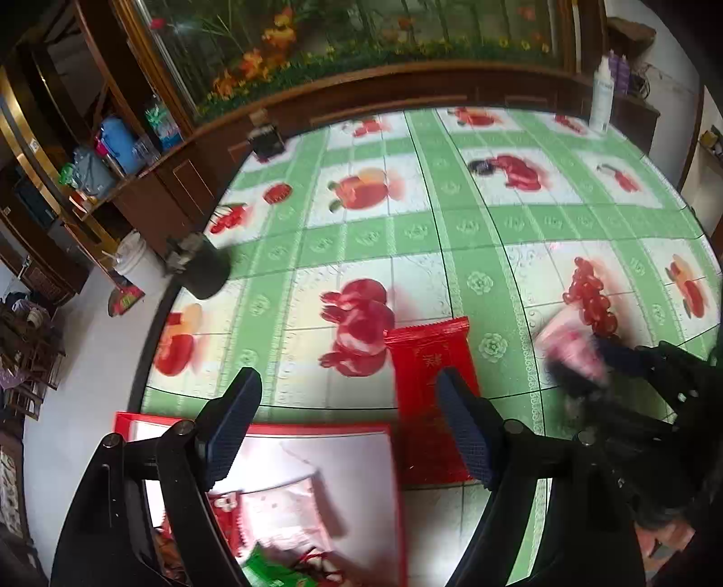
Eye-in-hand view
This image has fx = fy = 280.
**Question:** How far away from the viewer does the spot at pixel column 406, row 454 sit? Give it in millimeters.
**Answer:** approximately 149 millimeters

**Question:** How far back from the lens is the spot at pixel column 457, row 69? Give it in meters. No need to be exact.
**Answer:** approximately 0.75 meters

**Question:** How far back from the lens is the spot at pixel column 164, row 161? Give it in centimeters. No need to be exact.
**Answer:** approximately 99 centimeters

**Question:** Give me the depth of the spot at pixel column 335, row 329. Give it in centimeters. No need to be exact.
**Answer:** approximately 23 centimeters

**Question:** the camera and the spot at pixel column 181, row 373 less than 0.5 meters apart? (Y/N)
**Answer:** Y

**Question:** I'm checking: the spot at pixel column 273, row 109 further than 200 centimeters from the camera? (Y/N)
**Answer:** N

